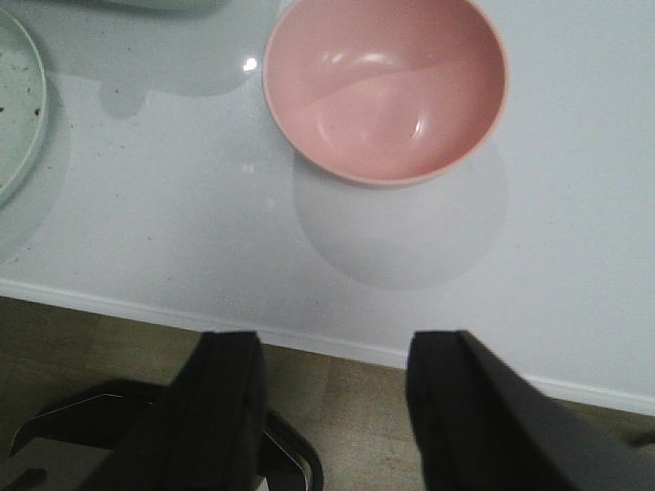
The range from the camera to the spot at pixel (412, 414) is ten centimetres.
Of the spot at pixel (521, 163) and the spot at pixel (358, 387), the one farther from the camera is the spot at pixel (358, 387).
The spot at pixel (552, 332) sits thirty centimetres from the camera.
